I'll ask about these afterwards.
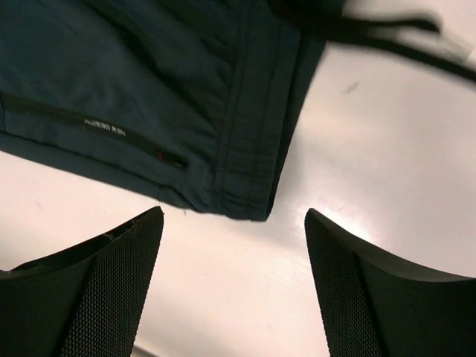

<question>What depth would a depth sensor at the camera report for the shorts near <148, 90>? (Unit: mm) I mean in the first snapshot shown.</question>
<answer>190 mm</answer>
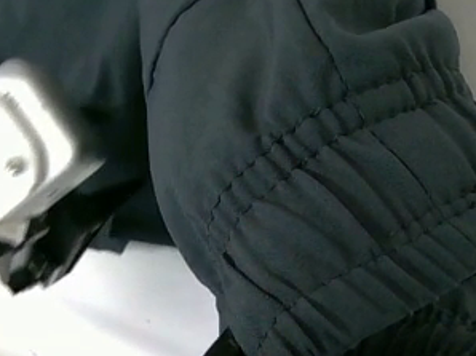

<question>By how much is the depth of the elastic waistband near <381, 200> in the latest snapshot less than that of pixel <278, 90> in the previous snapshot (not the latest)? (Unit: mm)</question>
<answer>78 mm</answer>
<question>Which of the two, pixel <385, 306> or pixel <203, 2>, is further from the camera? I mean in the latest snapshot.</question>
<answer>pixel <203, 2></answer>
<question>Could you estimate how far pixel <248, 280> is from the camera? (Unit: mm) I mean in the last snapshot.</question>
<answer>111 mm</answer>
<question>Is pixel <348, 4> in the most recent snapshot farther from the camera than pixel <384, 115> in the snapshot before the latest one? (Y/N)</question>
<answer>N</answer>
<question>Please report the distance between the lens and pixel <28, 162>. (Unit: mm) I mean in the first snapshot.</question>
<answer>262 mm</answer>
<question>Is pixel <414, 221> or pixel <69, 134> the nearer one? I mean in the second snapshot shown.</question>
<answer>pixel <414, 221></answer>
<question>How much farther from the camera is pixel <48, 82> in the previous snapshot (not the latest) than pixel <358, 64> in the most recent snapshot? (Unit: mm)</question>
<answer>94 mm</answer>
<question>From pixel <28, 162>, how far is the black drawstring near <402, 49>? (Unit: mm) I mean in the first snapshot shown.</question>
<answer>312 mm</answer>
